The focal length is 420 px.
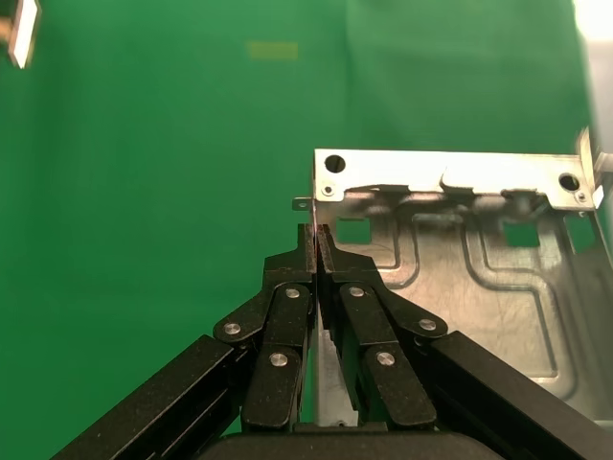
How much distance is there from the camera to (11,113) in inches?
13.62

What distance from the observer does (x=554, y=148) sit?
0.39m

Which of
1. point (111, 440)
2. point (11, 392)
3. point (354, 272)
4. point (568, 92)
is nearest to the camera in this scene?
point (111, 440)

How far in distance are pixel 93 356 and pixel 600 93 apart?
510mm

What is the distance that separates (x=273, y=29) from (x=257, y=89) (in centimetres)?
6.8

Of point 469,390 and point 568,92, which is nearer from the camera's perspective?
point 469,390

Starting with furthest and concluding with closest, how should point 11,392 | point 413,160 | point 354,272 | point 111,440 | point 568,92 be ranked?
point 568,92 → point 11,392 → point 413,160 → point 354,272 → point 111,440

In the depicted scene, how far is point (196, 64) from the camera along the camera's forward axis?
378 mm

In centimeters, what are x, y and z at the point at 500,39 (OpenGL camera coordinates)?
(19.0, 18.7, -41.6)

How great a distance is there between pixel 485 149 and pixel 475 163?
9.11 inches

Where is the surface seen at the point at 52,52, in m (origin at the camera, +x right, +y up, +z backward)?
(-0.231, 0.161, -0.369)

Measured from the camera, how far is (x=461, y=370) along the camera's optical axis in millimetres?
89

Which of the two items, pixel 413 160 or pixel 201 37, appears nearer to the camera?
pixel 413 160

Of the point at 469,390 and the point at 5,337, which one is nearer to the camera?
the point at 469,390

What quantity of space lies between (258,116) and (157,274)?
0.16m

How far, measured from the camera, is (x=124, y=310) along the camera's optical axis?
315 millimetres

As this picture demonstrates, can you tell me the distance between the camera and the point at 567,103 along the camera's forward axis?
0.40 metres

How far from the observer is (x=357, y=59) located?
1.298 ft

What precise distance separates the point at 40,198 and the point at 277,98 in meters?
0.22

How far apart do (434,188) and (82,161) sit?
0.30 m

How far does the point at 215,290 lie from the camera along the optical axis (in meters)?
0.33

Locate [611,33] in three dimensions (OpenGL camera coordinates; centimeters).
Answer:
(30.8, 19.9, -43.1)

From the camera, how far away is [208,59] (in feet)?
1.25
